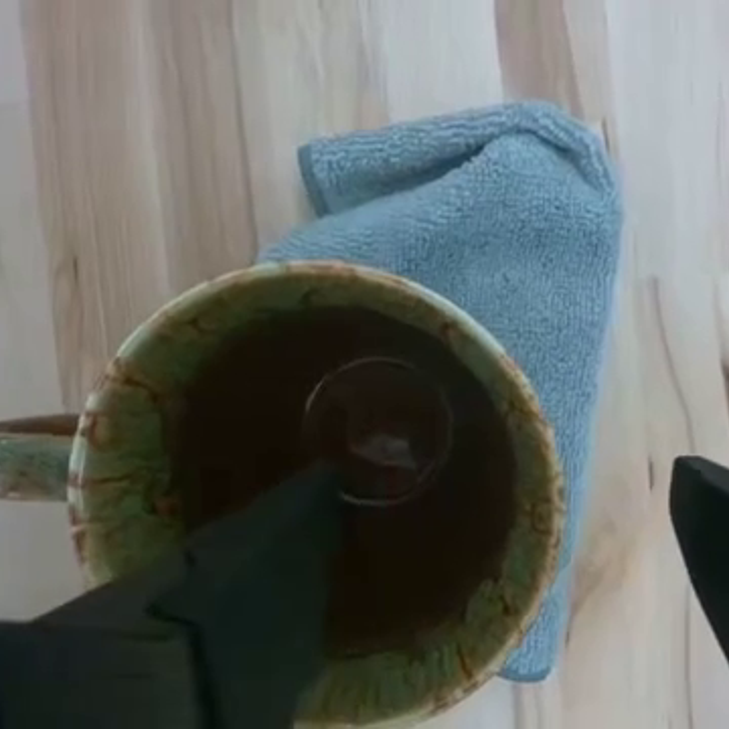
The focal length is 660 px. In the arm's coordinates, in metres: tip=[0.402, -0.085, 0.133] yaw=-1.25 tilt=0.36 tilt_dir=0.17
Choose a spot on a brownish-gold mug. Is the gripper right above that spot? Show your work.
Brownish-gold mug: at (462, 511)
Spot straight below the gripper: (450, 418)
Error right in the picture ≈ 0.001 m
Error up in the picture ≈ -0.026 m
Picture right, in the arm's axes = (cos(yaw), sin(yaw)) = (cos(-1.25), sin(-1.25)) = (0.315, -0.949)
Picture up, in the arm's axes = (-sin(yaw), cos(yaw)) = (0.949, 0.315)
Move = error right × picture right + error up × picture up = 0.001 × (0.315, -0.949) + (-0.026) × (0.949, 0.315) = (-0.024, -0.009) m
Goal = tip + move = (0.402, -0.085) + (-0.024, -0.009) = (0.378, -0.094) m
Distance to move = √((-0.024)² + (-0.009)²) = 0.026 m
Lined up (within 0.02 m)? 0.026 ≥ 0.02, so no
